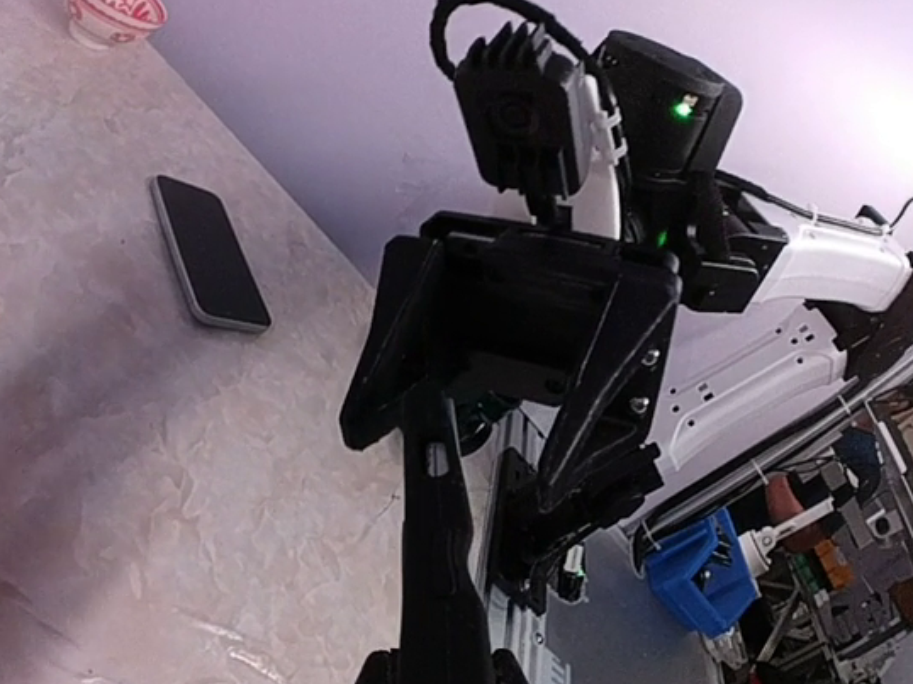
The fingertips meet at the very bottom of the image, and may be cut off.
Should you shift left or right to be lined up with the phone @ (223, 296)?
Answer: That's left.
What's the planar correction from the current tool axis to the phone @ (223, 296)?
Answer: You'd move 14.4 cm to the left and 3.6 cm down.
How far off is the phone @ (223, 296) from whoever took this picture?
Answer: 39.6 cm, roughly.
